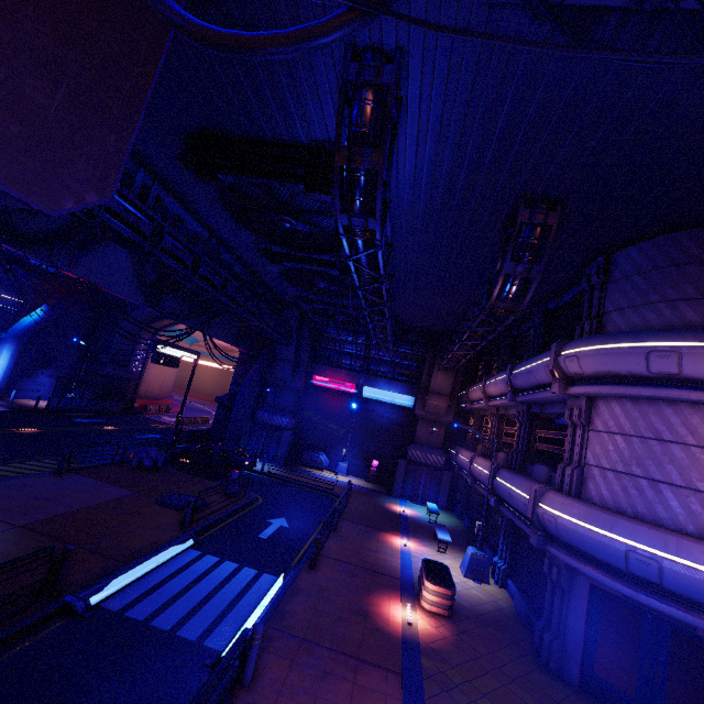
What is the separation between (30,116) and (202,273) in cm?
1153

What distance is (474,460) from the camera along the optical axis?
1995 centimetres

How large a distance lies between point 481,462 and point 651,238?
40.6 ft

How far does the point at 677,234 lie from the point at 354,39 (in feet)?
31.9

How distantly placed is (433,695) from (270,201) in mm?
14378

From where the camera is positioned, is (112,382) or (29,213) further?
(112,382)

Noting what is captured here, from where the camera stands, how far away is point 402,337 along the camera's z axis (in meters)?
28.3

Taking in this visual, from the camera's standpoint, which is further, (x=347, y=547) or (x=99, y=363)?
(x=99, y=363)

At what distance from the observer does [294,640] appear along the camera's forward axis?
336 inches

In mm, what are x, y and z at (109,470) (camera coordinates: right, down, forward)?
(-12145, 5921, 17625)

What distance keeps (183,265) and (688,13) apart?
15664 millimetres

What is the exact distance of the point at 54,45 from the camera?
4527mm

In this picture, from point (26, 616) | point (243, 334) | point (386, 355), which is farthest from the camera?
point (386, 355)

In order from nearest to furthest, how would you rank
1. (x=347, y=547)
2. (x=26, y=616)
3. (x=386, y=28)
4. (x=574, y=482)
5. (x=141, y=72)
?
(x=141, y=72) → (x=386, y=28) → (x=26, y=616) → (x=574, y=482) → (x=347, y=547)

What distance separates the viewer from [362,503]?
22562mm

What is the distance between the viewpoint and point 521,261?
1044cm

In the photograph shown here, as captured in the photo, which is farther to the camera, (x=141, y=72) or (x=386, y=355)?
(x=386, y=355)

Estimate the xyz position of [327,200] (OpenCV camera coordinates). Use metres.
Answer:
(-0.72, -4.40, 10.23)

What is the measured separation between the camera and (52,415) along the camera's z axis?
27.9m

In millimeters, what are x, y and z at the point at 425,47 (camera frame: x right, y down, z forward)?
(1399, -5819, 6734)

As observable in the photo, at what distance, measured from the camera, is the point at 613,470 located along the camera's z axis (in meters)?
9.52

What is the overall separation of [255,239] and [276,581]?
12413 mm

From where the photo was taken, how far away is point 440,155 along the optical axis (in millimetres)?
9305
